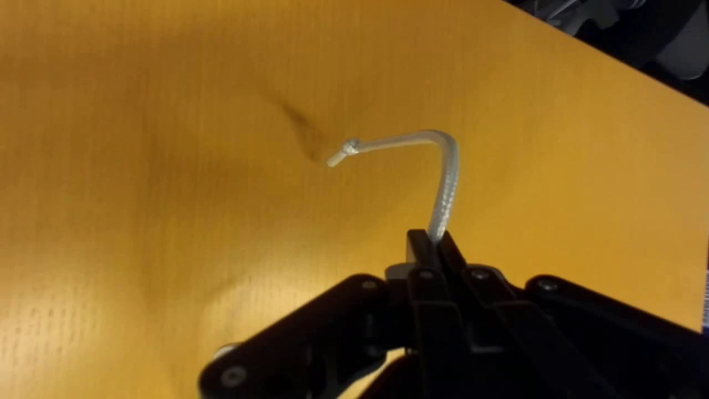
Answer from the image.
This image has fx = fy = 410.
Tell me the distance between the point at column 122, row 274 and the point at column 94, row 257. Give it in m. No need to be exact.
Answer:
roughly 0.02 m
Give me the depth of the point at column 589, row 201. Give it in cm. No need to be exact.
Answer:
roughly 44 cm
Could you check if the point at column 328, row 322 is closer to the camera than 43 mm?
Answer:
no
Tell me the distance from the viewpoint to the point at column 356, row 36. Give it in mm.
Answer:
roughly 316 mm
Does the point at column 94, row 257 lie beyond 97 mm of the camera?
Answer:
yes
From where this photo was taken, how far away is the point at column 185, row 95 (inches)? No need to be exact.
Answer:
roughly 10 in
